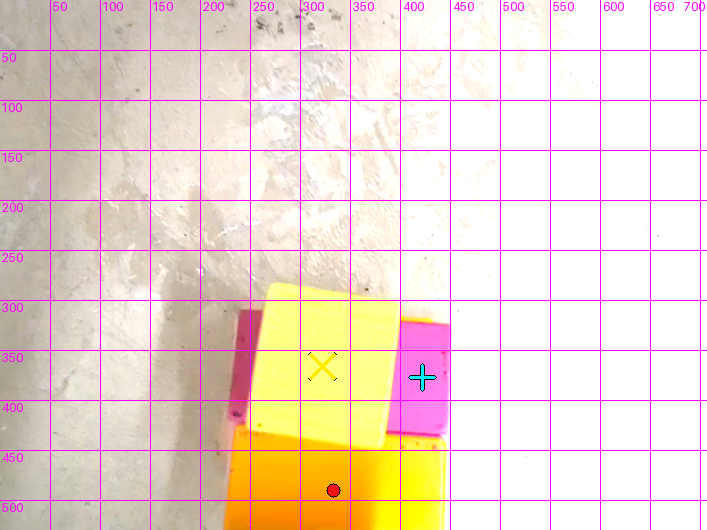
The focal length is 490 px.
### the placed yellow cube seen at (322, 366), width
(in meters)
0.030 metres

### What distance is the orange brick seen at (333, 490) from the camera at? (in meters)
0.131 metres

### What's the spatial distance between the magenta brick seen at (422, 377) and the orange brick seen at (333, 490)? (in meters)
0.037 metres

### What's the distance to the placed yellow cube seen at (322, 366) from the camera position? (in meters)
0.106 metres

